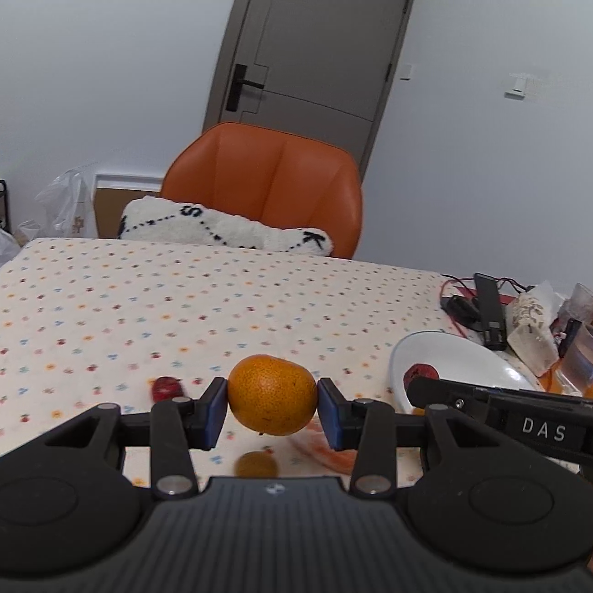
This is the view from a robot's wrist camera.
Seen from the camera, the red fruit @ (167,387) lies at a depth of 22.7 centimeters.
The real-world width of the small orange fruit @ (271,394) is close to 3.9 centimeters.
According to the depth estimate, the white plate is 33.3 centimeters from the camera.
